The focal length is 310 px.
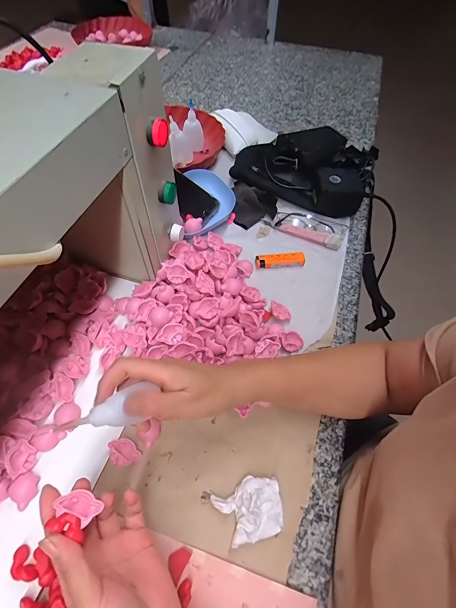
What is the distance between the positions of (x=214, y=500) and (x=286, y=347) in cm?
20.5

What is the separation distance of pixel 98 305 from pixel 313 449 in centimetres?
34.2

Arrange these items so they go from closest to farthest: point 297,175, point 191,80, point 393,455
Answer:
point 393,455 < point 297,175 < point 191,80

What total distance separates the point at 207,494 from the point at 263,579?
0.301 feet

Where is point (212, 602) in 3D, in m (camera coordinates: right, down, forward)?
(-0.014, 0.286, 0.298)

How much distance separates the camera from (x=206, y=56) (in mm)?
1090

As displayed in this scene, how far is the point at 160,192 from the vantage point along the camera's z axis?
0.401 meters

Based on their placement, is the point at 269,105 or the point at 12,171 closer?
the point at 12,171

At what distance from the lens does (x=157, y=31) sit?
49.53 inches

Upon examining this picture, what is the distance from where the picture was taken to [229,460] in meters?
0.365

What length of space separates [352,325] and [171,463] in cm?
31.5

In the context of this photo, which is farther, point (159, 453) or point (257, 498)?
point (159, 453)

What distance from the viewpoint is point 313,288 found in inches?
19.82

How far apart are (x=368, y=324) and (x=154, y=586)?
557 millimetres

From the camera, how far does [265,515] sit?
33.1 centimetres

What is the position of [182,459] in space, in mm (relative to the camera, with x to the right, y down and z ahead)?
(-53, 183, 365)

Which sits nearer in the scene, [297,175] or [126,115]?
[126,115]

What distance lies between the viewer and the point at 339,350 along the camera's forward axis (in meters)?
0.380

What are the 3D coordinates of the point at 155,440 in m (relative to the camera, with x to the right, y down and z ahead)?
(-0.087, 0.164, 0.374)

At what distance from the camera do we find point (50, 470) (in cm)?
34.0

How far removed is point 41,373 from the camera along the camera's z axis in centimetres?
38.4

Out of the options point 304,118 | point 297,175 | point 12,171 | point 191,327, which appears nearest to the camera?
point 12,171

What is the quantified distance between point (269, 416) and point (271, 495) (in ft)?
0.282
